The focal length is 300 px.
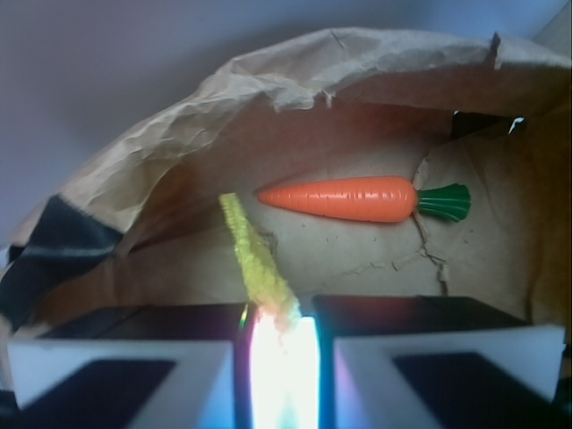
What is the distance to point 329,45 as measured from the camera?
9.1 cm

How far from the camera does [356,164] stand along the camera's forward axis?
7.82 inches

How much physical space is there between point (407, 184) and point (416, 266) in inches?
2.26

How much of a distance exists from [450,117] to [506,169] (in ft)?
0.167

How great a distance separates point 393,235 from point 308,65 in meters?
0.138

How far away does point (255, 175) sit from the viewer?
0.188 meters

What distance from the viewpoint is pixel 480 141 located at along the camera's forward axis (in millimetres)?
195

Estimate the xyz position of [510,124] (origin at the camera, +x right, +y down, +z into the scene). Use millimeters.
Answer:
(162, -64, 187)

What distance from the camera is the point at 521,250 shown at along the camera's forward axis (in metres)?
0.183

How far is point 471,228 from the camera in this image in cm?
19.0

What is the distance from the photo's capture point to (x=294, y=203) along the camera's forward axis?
0.187 m

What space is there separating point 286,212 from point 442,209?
9.6cm

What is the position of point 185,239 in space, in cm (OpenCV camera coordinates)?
(-5.7, 1.4, 19.6)

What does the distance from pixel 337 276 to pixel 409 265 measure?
49 mm

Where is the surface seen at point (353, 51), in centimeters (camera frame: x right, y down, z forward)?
(2.6, -5.4, 9.2)

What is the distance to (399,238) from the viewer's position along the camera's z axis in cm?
19.5

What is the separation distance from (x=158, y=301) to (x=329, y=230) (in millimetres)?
121

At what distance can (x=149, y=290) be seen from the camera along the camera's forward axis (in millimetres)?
191
